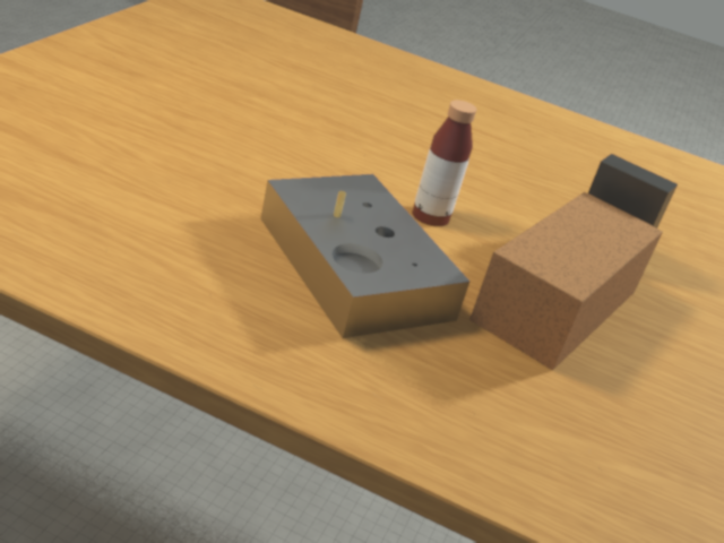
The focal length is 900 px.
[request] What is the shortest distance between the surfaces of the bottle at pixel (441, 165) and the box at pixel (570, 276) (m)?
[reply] 0.118
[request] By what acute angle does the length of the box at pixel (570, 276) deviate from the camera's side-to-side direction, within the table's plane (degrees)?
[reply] 53
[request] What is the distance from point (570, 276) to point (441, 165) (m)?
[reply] 0.225
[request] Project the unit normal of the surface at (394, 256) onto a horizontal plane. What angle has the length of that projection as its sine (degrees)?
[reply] 0
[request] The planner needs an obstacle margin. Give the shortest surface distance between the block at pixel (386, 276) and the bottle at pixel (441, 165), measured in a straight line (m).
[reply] 0.056
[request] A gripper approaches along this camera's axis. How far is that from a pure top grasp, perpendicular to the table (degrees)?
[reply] 57
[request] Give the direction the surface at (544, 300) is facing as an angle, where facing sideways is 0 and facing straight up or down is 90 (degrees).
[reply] 0
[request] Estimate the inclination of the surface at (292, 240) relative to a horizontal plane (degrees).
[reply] 90
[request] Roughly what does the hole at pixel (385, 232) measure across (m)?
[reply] 0.021
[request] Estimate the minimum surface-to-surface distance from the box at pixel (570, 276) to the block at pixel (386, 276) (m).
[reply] 0.014
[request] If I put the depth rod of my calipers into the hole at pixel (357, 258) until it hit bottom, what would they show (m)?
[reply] 0.011
